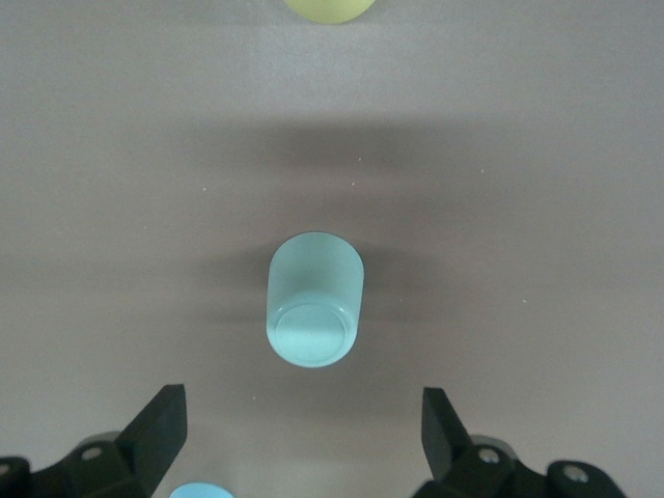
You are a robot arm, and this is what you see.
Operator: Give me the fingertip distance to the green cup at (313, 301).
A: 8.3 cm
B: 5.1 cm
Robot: A
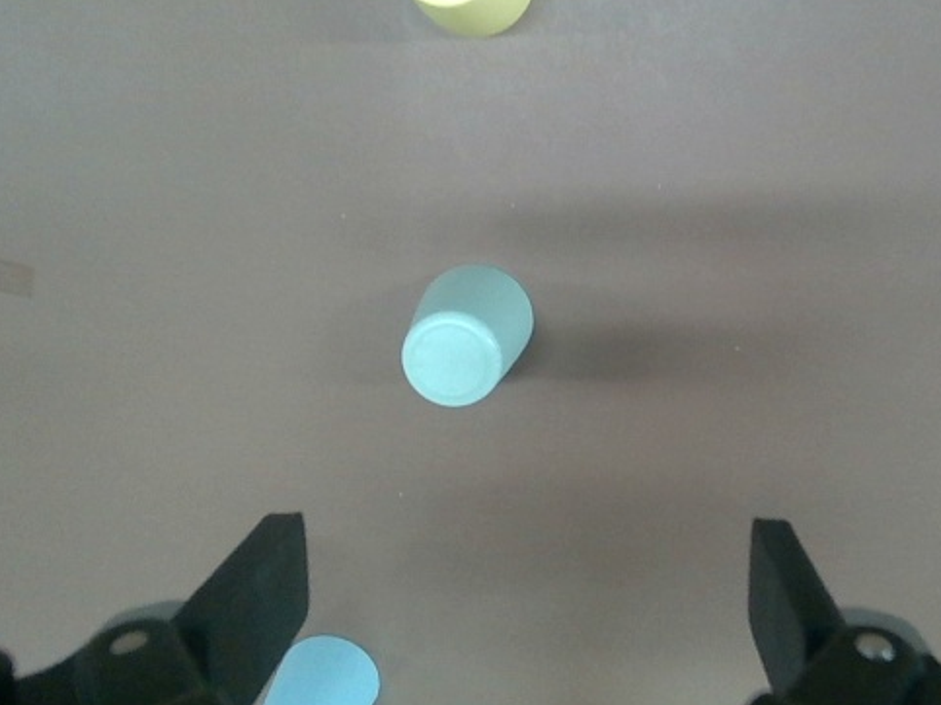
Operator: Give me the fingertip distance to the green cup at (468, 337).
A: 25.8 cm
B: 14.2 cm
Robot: A
